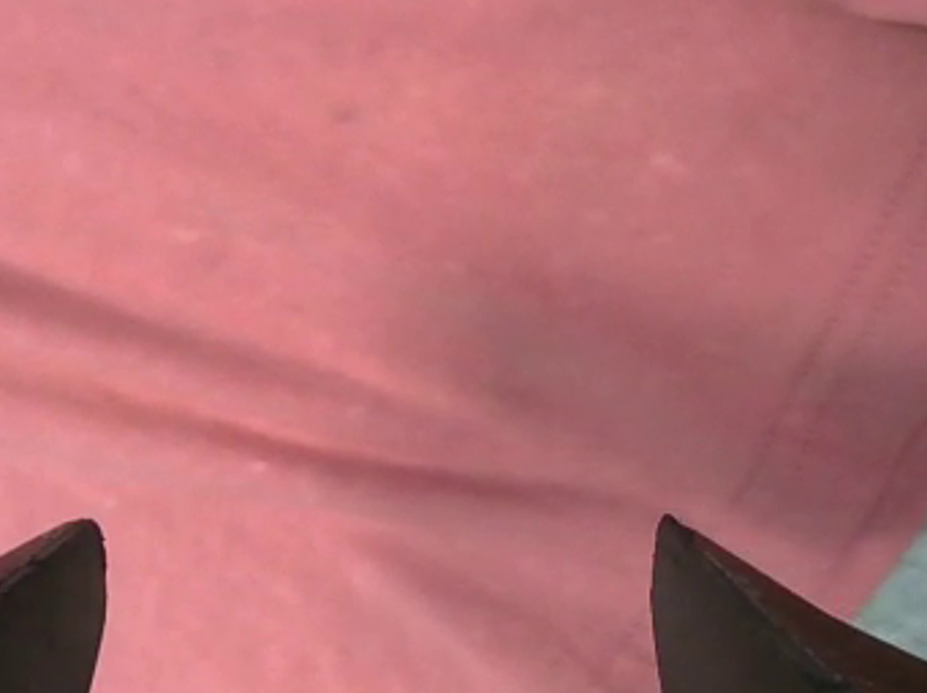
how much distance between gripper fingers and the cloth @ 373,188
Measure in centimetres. 6.7
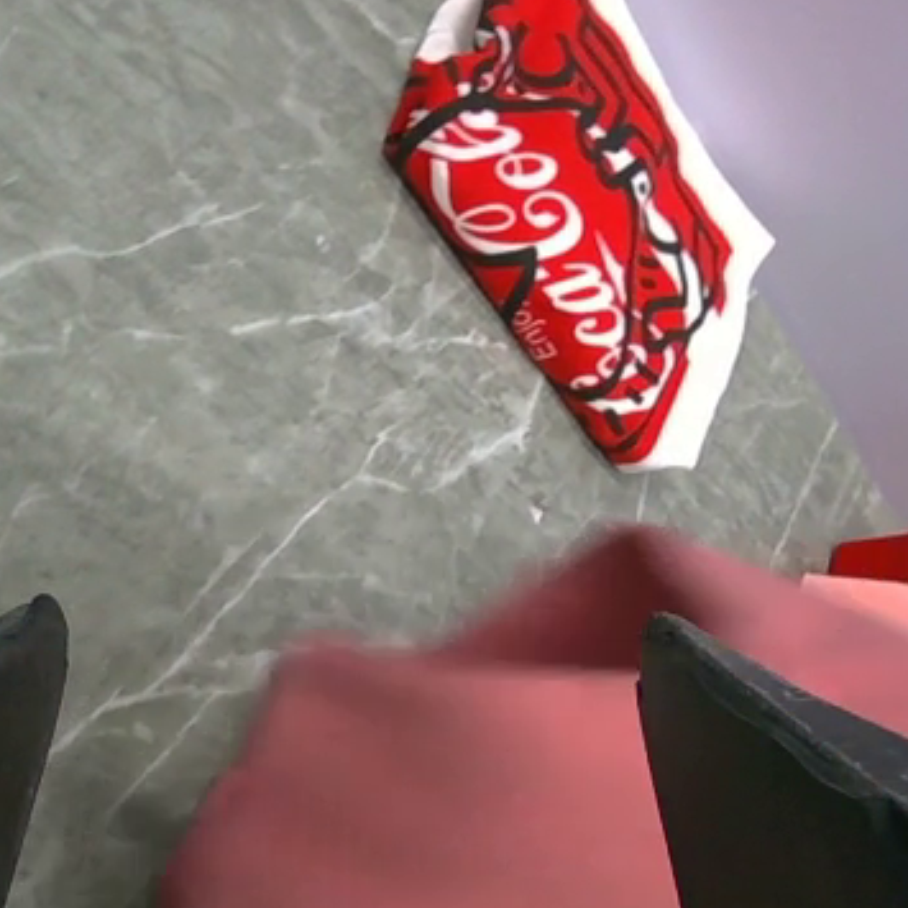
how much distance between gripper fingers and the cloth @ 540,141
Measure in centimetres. 39.4
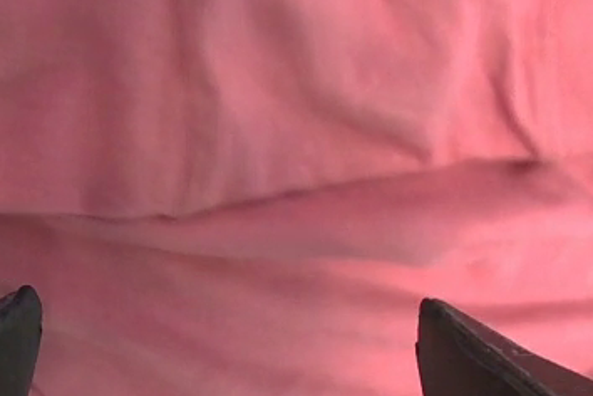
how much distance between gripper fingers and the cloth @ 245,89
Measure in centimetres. 6.0
